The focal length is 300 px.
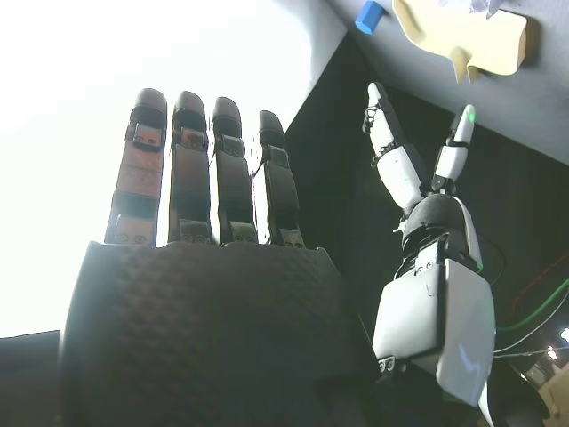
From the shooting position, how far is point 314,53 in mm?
611

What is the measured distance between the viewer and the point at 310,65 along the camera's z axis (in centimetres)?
62.1

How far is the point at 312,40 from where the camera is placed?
1.950ft
